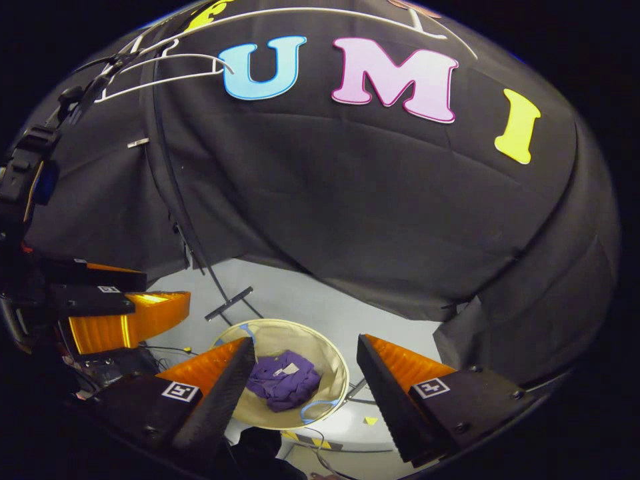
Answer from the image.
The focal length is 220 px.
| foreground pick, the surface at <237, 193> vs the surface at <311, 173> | the surface at <311, 173> |
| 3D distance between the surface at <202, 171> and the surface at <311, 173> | 0.482 m |
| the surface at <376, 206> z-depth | 0.665 m |
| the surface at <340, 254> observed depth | 0.858 m |
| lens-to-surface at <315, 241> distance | 0.854 m |
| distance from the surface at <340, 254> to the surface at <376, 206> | 0.289 m |
